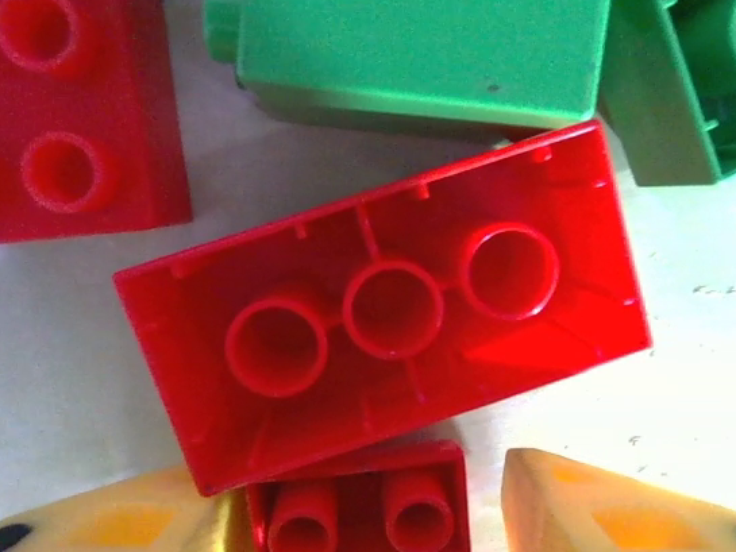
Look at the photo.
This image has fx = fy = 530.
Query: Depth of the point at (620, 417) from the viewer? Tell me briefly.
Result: Along the camera's viewing axis, the point at (620, 417) is 9.6 cm out.
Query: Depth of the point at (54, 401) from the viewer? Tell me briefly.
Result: Along the camera's viewing axis, the point at (54, 401) is 9.0 cm out.
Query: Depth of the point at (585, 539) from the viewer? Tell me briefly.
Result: Along the camera's viewing axis, the point at (585, 539) is 6.1 cm out.
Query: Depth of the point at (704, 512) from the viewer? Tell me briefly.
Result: Along the camera's viewing axis, the point at (704, 512) is 6.7 cm out.
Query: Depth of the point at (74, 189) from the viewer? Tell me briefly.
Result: Along the camera's viewing axis, the point at (74, 189) is 6.6 cm out.
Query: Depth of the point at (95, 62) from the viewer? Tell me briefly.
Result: Along the camera's viewing axis, the point at (95, 62) is 6.4 cm out.
